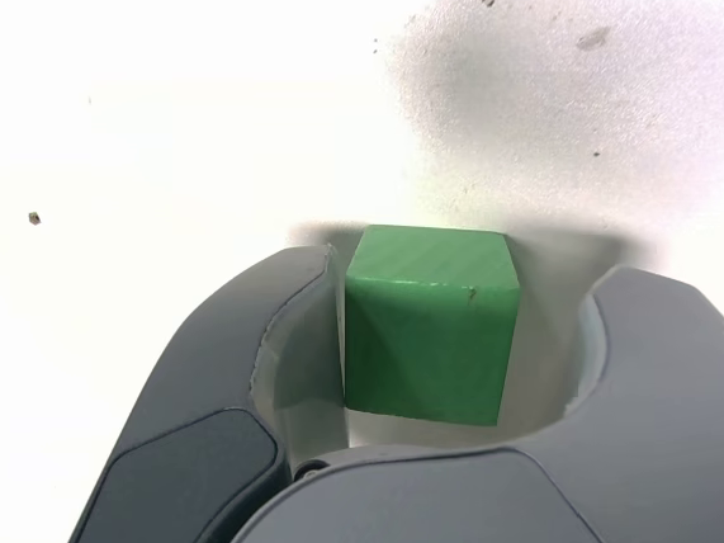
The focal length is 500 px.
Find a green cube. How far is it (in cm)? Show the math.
Position in the image: (431, 292)
Edges: (345, 314), (513, 331)
Span in the image = √((513 - 345)² + (331 - 314)²) = 169 px
True span ≈ 3.8 cm
Depth = focal length × true span / span in the image = 500 × 3.8 / 169 = 11.2 cm
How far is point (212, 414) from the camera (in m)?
0.07
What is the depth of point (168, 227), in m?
0.17
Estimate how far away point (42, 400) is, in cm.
21.8
